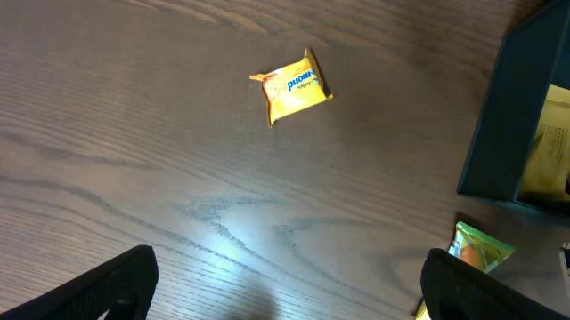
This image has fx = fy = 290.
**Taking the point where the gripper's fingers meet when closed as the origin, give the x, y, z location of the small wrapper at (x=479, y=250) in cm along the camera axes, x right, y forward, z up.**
18.9, 18.6, -5.5

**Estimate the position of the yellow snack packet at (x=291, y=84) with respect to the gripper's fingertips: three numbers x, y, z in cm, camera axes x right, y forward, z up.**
0.5, 20.2, 11.1

